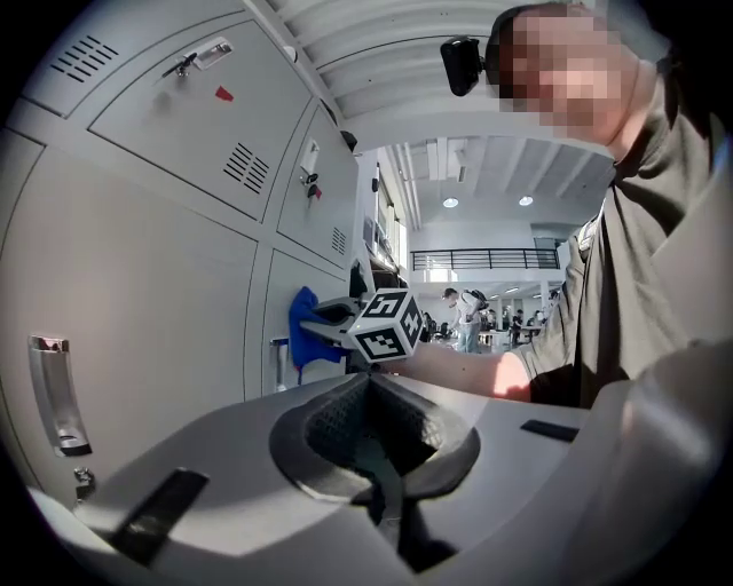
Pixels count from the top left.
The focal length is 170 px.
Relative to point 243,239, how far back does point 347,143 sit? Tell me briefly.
1.0 feet more distance.
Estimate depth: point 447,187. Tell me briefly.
Approximately 14.5 feet.
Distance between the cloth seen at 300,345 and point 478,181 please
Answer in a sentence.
They're about 19.9 feet apart.
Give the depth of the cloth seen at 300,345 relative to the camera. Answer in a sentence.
I'd say 1.0 feet.
